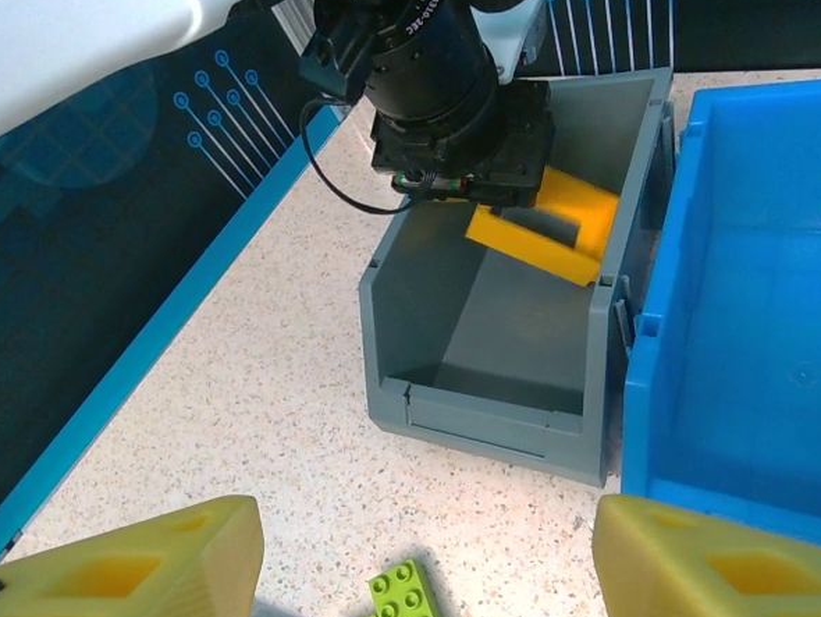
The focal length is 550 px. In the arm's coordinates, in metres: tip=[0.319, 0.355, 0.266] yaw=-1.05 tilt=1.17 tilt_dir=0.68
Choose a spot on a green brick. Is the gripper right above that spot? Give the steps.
Green brick: at (395, 607)
Spot straight below the gripper: below the picture
Offset right in the picture ≈ -0.110 m
Offset up in the picture ≈ 0.038 m
Picture right, in the arm's axes = (cos(yaw), sin(yaw)) = (cos(-1.05), sin(-1.05)) = (0.498, -0.867)
Picture up, in the arm's axes = (-sin(yaw), cos(yaw)) = (0.867, 0.498)
Move = offset right × picture right + offset up × picture up = -0.110 × (0.498, -0.867) + 0.038 × (0.867, 0.498) = (-0.022, 0.114) m
Goal = tip + move = (0.319, 0.355) + (-0.022, 0.114) = (0.297, 0.469) m
Length of the move = √((-0.022)² + 0.114²) = 0.116 m
Lined up (within 0.02 m)? 0.116 ≥ 0.02, so no
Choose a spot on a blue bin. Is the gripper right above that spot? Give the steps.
Blue bin: at (750, 329)
Spot straight below the gripper: below the picture
Offset right in the picture ≈ 0.129 m
Offset up in the picture ≈ 0.180 m
Picture right, in the arm's axes = (cos(yaw), sin(yaw)) = (cos(-1.05), sin(-1.05)) = (0.498, -0.867)
Picture up, in the arm's axes = (-sin(yaw), cos(yaw)) = (0.867, 0.498)
Move = offset right × picture right + offset up × picture up = 0.129 × (0.498, -0.867) + 0.180 × (0.867, 0.498) = (0.220, -0.022) m
Goal = tip + move = (0.319, 0.355) + (0.220, -0.022) = (0.539, 0.333) m
Length of the move = √(0.220² + (-0.022)²) = 0.221 m
Lined up (within 0.02 m)? 0.221 ≥ 0.02, so no
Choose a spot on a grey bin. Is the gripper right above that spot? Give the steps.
Grey bin: at (493, 405)
Spot straight below the gripper: below the picture
Offset right in the picture ≈ -0.031 m
Offset up in the picture ≈ 0.132 m
Picture right, in the arm's axes = (cos(yaw), sin(yaw)) = (cos(-1.05), sin(-1.05)) = (0.498, -0.867)
Picture up, in the arm's axes = (-sin(yaw), cos(yaw)) = (0.867, 0.498)
Move = offset right × picture right + offset up × picture up = -0.031 × (0.498, -0.867) + 0.132 × (0.867, 0.498) = (0.099, 0.093) m
Goal = tip + move = (0.319, 0.355) + (0.099, 0.093) = (0.418, 0.448) m
Length of the move = √(0.099² + 0.093²) = 0.136 m
Lined up (within 0.02 m)? 0.136 ≥ 0.02, so no
